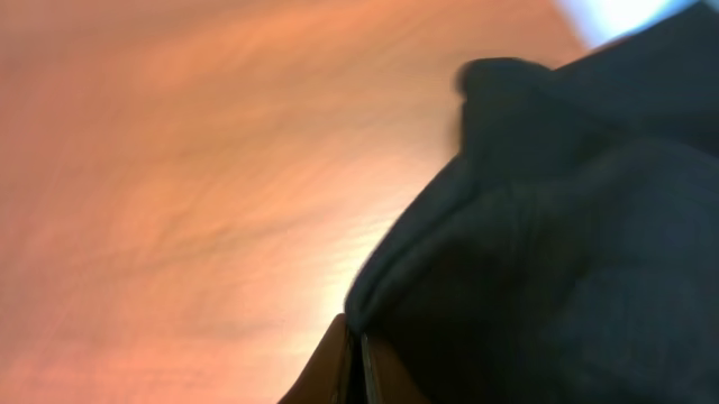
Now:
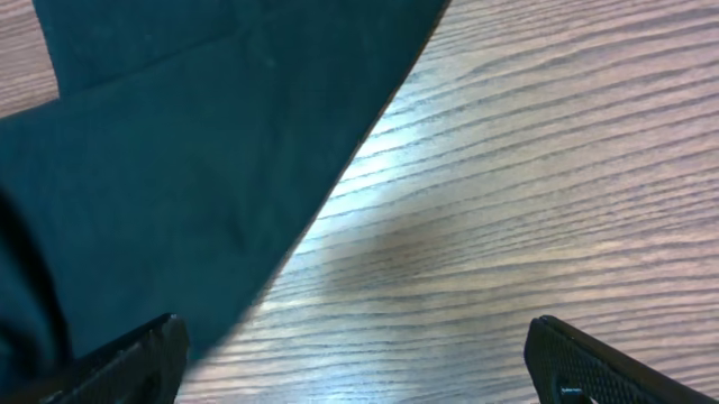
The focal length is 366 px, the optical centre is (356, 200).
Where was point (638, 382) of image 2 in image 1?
on the gripper
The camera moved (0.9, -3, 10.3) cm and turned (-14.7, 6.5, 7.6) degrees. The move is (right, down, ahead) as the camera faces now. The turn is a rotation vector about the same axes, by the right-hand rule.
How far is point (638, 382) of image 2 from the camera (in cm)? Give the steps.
In image 1: it moves with the camera, so can't triangulate
Depth by eye ≈ 6.0 cm
